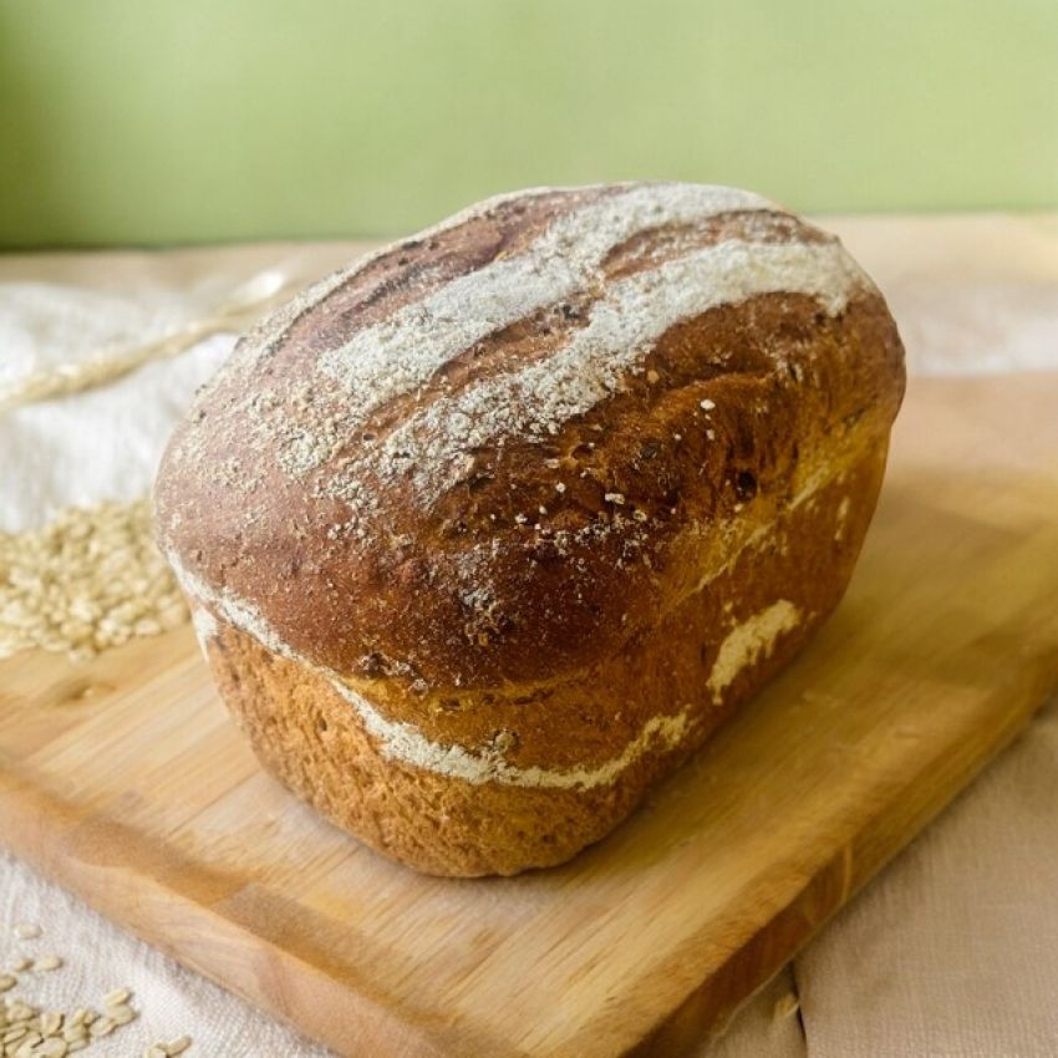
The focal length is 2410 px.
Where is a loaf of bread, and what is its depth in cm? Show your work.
Pixel: (529, 507)
Edge pixels: (243, 725), (853, 264)
Size in the image = sqrt((853 - 243)**2 + (725 - 264)**2) = 765 px
Real size ~ 18.0 cm
Depth = focal length * real size / size in the image = 2410 * 18.0 / 765 = 56.7 cm
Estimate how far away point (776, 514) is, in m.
0.595
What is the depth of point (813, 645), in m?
0.656
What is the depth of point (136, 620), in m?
0.688
